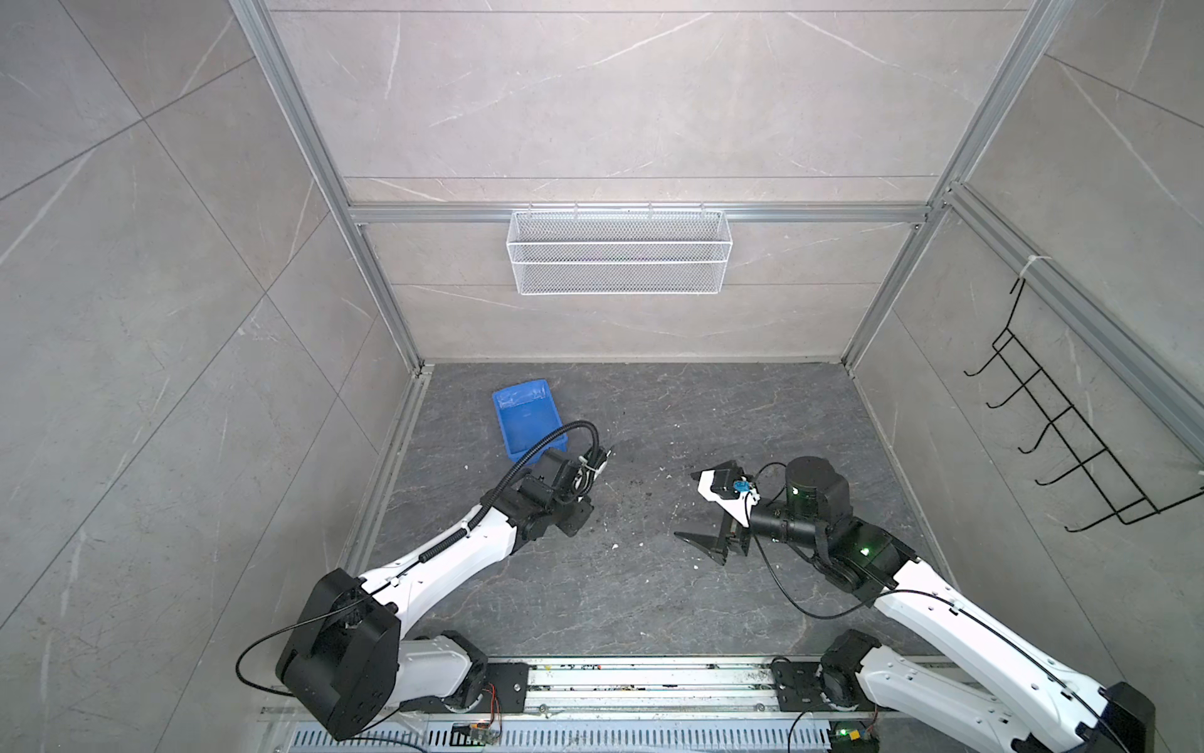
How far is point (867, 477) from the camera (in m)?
1.014
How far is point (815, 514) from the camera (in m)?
0.562
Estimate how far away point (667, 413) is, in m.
1.126
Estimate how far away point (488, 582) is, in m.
0.864
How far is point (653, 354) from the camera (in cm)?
126.4
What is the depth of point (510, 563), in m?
0.888
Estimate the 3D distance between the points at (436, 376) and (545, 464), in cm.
68.3
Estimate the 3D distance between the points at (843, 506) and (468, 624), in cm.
65.7
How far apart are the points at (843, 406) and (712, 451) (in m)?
0.376
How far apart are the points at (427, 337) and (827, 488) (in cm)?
104.8
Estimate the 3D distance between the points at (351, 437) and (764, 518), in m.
0.864
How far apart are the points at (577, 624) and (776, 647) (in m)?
0.349
